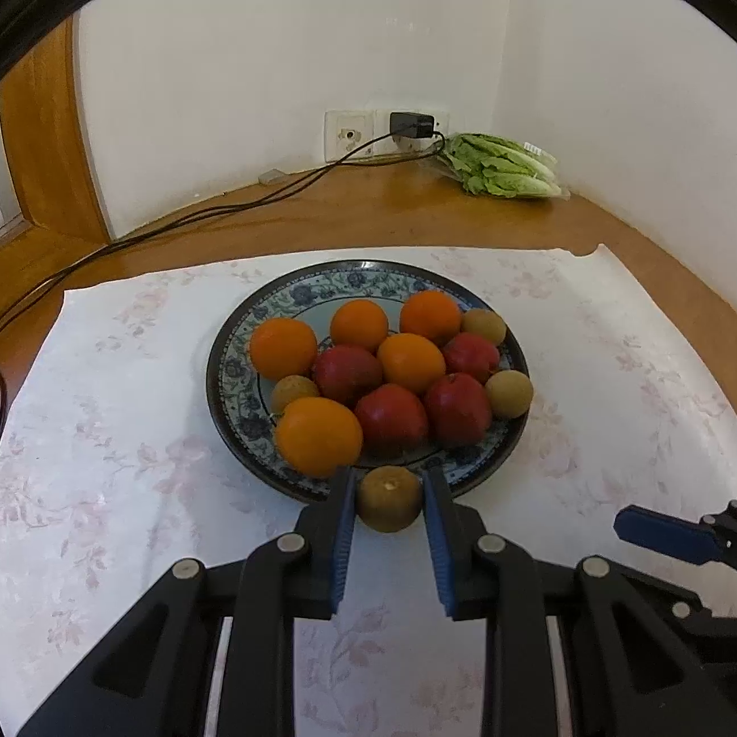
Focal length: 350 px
Across the image, toward the blue patterned plate at (x=310, y=295), which way does the white flowered cloth at (x=115, y=477) need to go? Left or right?
right
State whether the orange at (x=316, y=433) lies to the right or left of the white flowered cloth at (x=115, y=477) as seen in the image.
right
Answer farther or closer: relative to the camera, which way must the blue patterned plate at (x=310, y=295) move to reach the white flowered cloth at (x=115, y=477)?
closer
Would a finger opening of 4.8 cm be wide enough for the orange at (x=316, y=433)? Return a boolean.
true
is the pale round fruit at (x=389, y=500) left or right of the white flowered cloth at (x=115, y=477) in this picture?
right
Using the blue patterned plate at (x=310, y=295) as the origin, is the white flowered cloth at (x=115, y=477) up or down along the image's vertical axis?
down
In the image, to move the blue patterned plate at (x=310, y=295) to the orange at (x=316, y=433), is the direction down or up?
down
Would getting the pale round fruit at (x=389, y=500) to the blue patterned plate at (x=310, y=295) involve moving it closer to the camera or farther from the camera?
farther
